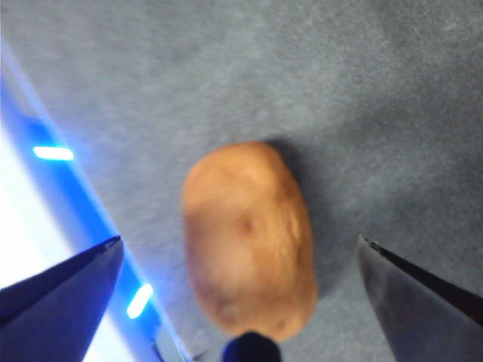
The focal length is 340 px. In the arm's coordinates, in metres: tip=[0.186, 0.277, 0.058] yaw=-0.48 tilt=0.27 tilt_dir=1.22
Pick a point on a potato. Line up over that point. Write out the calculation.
Potato: pixel (249, 237)
Where the gripper would land: (247, 241)
Gap right in the picture: about 0.000 m
Gap up in the picture: about 0.001 m
Picture right, in the arm's axes = (cos(yaw), sin(yaw)) = (cos(-0.48), sin(-0.48)) = (0.887, -0.462)
Picture up, in the arm's axes = (-sin(yaw), cos(yaw)) = (0.462, 0.887)
Move = gap right * picture right + gap up * picture up = 0.000 * (0.887, -0.462) + 0.001 * (0.462, 0.887) = (0.000, 0.001) m
Target = tip + move = (0.186, 0.277) + (0.000, 0.001) = (0.186, 0.278) m
Distance to move = sqrt(0.000^2 + 0.001^2) = 0.001 m
Lined up before moving (within 0.02 m)? 0.001 < 0.02, so yes
